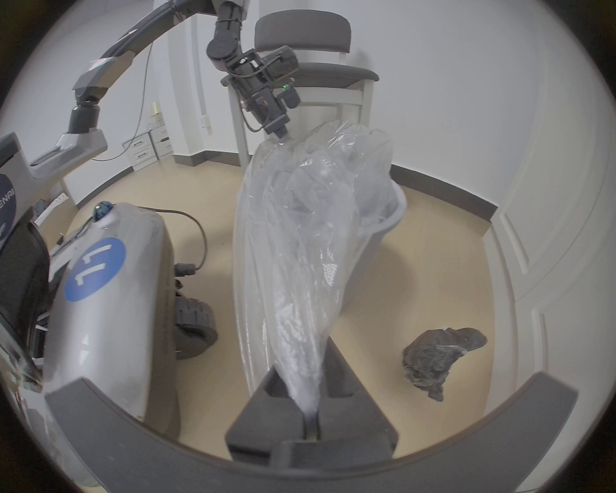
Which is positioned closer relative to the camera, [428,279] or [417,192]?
[428,279]

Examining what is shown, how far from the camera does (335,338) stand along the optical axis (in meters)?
0.30

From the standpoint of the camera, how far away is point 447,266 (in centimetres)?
40.6

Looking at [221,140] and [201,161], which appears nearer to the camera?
[221,140]

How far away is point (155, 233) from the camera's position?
17.8cm

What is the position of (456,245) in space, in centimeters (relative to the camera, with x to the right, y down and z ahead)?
(52.5, -0.8, 46.6)

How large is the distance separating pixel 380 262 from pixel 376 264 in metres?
0.01

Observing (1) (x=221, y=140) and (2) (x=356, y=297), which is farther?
(1) (x=221, y=140)

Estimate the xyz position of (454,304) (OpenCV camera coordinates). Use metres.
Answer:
(0.373, 0.144, 0.322)

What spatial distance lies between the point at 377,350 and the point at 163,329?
1.111 ft

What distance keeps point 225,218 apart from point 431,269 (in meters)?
0.71

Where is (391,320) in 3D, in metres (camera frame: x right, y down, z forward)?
(0.178, 0.155, 0.315)

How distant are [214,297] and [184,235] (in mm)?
326

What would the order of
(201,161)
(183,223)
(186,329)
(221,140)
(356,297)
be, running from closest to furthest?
(186,329) → (356,297) → (183,223) → (221,140) → (201,161)

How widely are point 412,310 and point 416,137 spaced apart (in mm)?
746

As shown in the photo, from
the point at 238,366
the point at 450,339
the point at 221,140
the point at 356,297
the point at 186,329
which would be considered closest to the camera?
the point at 450,339

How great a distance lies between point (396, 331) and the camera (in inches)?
11.70

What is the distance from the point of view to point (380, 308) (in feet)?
1.10

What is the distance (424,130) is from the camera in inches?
21.47

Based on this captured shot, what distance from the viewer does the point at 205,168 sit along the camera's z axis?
1.04 meters

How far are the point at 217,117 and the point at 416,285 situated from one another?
138.2cm

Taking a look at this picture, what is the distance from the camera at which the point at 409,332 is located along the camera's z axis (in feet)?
0.96

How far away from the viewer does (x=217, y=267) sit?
41.8 cm
